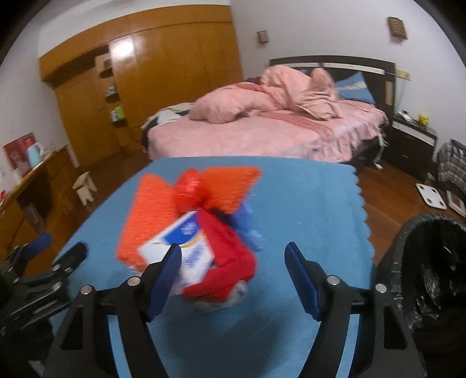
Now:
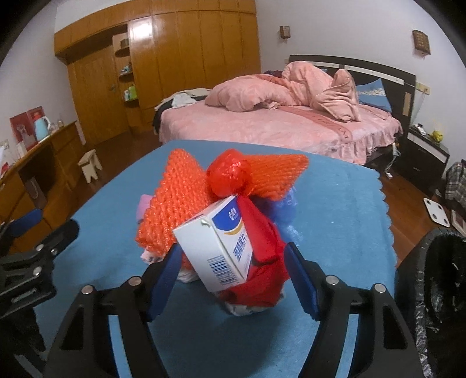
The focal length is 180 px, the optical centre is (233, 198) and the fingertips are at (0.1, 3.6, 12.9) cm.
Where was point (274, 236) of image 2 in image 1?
[232, 243]
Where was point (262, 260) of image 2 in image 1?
[220, 265]
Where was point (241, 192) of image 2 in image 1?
[200, 207]
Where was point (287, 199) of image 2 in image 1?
[239, 209]
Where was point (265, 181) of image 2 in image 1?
[219, 196]
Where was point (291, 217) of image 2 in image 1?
[249, 224]
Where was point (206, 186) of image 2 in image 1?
[174, 203]
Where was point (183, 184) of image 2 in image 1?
[152, 205]
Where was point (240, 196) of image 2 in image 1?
[200, 210]
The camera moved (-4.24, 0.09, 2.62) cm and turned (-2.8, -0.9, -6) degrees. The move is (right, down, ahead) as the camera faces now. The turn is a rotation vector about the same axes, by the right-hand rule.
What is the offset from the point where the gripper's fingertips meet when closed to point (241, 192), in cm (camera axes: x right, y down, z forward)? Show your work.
In image 1: (200, 207)
Lens distortion: small
With the camera's turn undone = (200, 207) rotated by (2.8, 0.9, 6) degrees = (203, 195)
Shift in x = 203 - 241 = -38 px
Pixels from centre = 203 - 233 = -30 px
Depth = (focal length · move right - pixels from centre · move ahead) / shift = (180 · (-4.24) - (-30) · 2.62) / (-38) = (-763.2 - (-78.6)) / (-38) = -684.6 / (-38) = 18.0 cm
Right of the camera = (x - centre x) · depth / focal length = (241 - 233) · 18.0 / 180 = 0.8 cm
Down from the camera = (y - centre y) · depth / focal length = (192 - 198) · 18.0 / 180 = -0.6 cm
Offset = (right, down, depth) - fingertips = (0.8, -0.6, 18.0) - (0.1, 3.6, 12.9) = (0.7, -4.2, 5.1) cm
Between the fingers? no
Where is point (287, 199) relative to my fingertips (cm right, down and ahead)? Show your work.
In image 1: (239, 209)
Lens distortion: small
With the camera's turn undone = (239, 209) rotated by (2.8, 0.9, 6) degrees = (241, 201)
Shift in x = 241 - 287 = -46 px
Pixels from centre = 241 - 233 = 8 px
Depth = (focal length · move right - pixels from centre · move ahead) / shift = (180 · (-4.24) - 8 · 2.62) / (-46) = (-763.2 - 20.96) / (-46) = -784.16 / (-46) = 17.0 cm
Right of the camera ≈ 5.3 cm
Down from the camera ≈ 0.0 cm
Offset = (right, down, depth) - fingertips = (5.3, 0.0, 17.0) - (0.1, 3.6, 12.9) = (5.2, -3.6, 4.1) cm
Between the fingers? no
